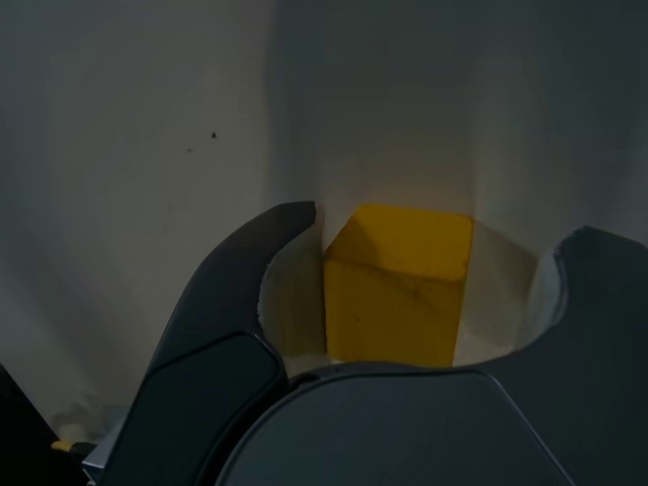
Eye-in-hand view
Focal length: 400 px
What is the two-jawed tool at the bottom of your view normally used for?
Gripping and picking up objects

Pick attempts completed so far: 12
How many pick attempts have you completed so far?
I have completed 12 pick attempts so far.

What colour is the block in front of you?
Yellow

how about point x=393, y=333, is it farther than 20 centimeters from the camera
No

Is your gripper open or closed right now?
Open

